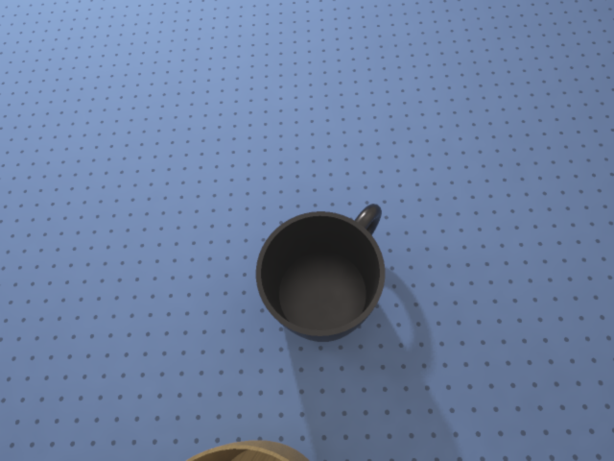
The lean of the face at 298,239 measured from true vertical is 4°.
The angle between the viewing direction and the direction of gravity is 23°.
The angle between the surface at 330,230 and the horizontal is 87°.
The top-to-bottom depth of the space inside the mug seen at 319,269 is 0.06 m.
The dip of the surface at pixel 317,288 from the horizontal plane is 0°.
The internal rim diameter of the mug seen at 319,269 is 0.07 m.
